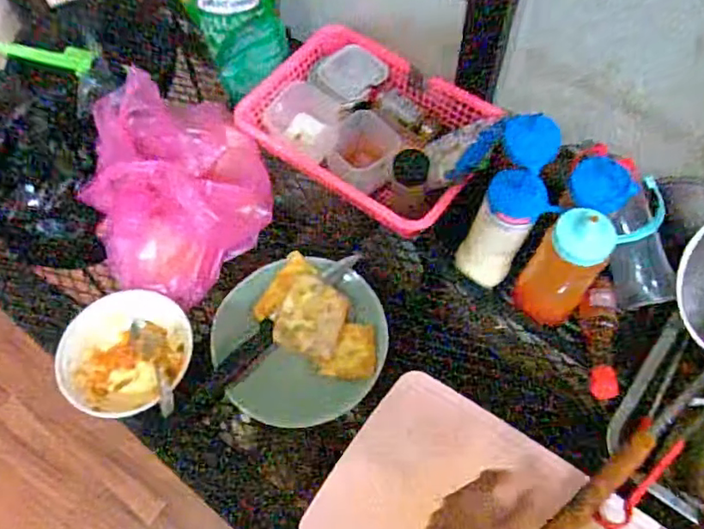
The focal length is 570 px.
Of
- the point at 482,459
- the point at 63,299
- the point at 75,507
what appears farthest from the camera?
the point at 75,507

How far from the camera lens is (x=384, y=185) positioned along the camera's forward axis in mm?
737

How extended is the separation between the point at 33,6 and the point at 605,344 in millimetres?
2093

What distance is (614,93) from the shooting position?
66.1cm

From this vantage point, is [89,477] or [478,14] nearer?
[478,14]

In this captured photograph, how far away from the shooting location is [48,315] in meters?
0.734

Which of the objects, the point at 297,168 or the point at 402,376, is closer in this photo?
the point at 402,376

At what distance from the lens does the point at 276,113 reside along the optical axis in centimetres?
78.2

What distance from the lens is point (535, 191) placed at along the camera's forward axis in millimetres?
592

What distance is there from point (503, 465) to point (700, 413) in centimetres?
20.8

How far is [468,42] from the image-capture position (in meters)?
0.727

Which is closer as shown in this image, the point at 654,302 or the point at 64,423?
the point at 654,302

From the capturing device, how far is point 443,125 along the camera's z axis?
0.776 meters

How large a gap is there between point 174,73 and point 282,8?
20.5 cm

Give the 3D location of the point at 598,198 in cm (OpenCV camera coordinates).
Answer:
(24.4, -6.5, 56.8)

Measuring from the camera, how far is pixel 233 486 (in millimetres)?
626

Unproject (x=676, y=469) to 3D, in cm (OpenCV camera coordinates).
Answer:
(32.2, 20.3, 56.8)

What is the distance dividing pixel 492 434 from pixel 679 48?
0.456 meters

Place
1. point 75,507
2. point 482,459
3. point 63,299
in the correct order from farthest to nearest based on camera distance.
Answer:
1. point 75,507
2. point 63,299
3. point 482,459

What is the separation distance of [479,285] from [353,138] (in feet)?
0.836

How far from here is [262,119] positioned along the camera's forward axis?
77.5 centimetres

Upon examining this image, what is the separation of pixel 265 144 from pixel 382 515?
0.479 m

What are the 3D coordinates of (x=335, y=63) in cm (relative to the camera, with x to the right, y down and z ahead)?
(-2.4, -28.3, 81.1)
